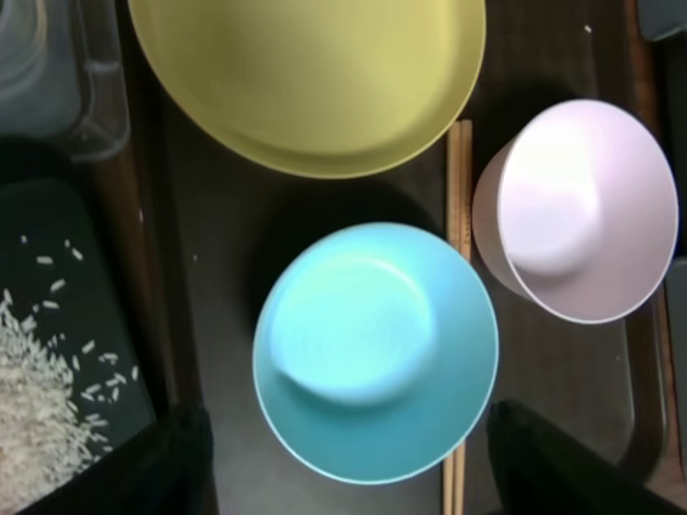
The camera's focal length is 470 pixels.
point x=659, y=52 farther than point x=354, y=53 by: 5.4 centimeters.
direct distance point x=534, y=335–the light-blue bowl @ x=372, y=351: 10.9 centimeters.
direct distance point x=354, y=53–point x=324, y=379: 17.9 centimeters.
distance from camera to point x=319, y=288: 24.9 centimeters.
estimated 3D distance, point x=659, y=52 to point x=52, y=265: 38.9 centimeters.
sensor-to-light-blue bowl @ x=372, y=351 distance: 25.8 centimeters.
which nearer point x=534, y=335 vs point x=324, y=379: Point x=324, y=379.
